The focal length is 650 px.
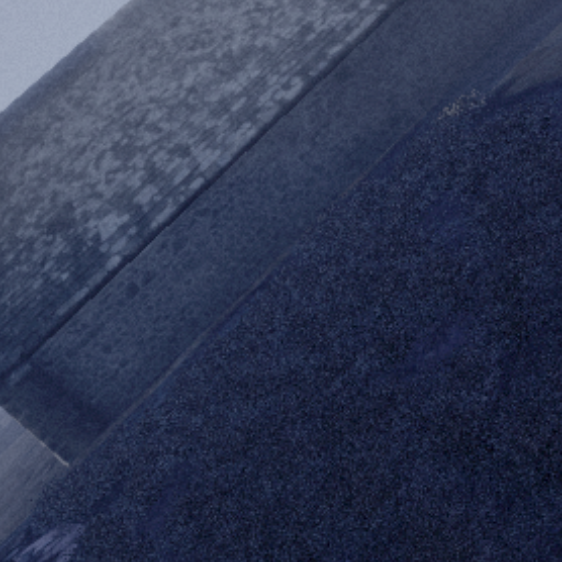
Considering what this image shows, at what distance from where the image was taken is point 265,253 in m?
18.3

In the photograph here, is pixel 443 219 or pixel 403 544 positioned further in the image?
pixel 443 219

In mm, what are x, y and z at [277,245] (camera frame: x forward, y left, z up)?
(18315, 37, 1009)

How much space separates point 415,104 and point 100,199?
375 inches

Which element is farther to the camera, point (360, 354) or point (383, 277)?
point (383, 277)

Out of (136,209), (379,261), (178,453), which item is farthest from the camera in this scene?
(136,209)

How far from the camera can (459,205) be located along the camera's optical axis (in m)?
9.60

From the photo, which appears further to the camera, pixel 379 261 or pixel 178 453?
pixel 178 453

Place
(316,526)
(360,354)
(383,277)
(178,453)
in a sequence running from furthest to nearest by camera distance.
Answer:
(178,453)
(383,277)
(360,354)
(316,526)

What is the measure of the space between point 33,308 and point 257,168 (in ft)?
23.3

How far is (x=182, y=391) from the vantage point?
12.1 metres

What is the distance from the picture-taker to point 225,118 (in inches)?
728

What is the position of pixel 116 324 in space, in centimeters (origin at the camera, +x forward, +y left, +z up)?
(1765, 435, -115)

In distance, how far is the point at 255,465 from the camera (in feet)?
23.0

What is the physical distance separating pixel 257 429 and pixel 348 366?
1.38m

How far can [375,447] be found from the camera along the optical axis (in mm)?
5589

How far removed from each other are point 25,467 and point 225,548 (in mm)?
19101

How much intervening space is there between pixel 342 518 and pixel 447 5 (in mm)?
17530

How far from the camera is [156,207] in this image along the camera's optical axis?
702 inches

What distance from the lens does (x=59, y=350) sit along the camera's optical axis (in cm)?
1744

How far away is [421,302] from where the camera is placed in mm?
7552

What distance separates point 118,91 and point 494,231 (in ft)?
54.0

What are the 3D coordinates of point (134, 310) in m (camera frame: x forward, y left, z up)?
(17.71, 3.88, -0.78)
